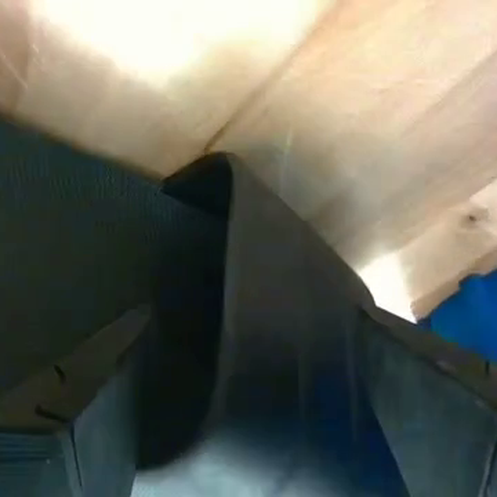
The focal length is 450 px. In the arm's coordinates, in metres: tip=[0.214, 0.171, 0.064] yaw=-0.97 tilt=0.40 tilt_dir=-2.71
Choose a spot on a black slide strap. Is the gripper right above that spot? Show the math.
Black slide strap: pixel (254, 318)
Where the gripper would land: (267, 323)
Offset right in the image ~ -0.003 m
Offset up in the image ~ 0.011 m
Image right, in the arm's axes = (cos(yaw), sin(yaw)) = (cos(-0.97), sin(-0.97)) = (0.565, -0.825)
Image up, in the arm's axes = (-sin(yaw), cos(yaw)) = (0.825, 0.565)
Move = offset right * image right + offset up * image up = -0.003 * (0.565, -0.825) + 0.011 * (0.825, 0.565) = (0.007, 0.009) m
Goal = tip + move = (0.214, 0.171) + (0.007, 0.009) = (0.221, 0.180) m
Length of the move = sqrt(0.007**2 + 0.009**2) = 0.011 m
Lined up (within 0.02 m)? 0.011 < 0.02, so yes
